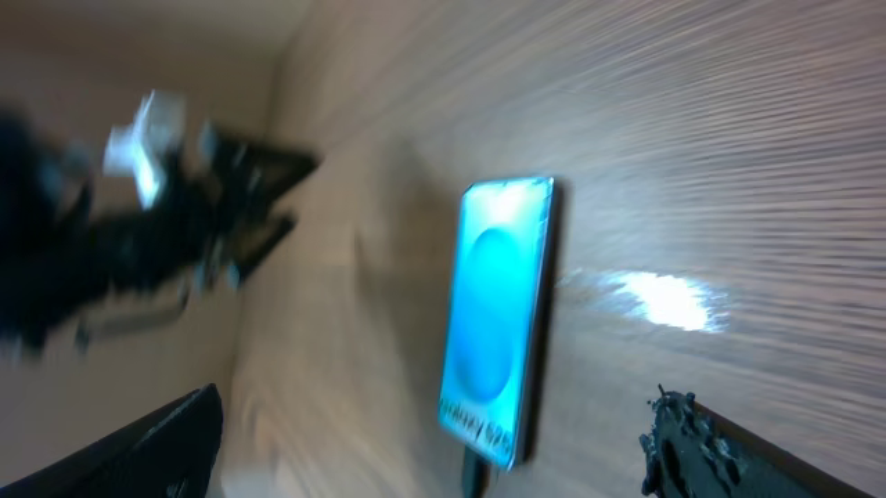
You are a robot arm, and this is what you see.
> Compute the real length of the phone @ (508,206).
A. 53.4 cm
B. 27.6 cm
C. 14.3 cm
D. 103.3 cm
C.
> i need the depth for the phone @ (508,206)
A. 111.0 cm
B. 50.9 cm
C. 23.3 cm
C.
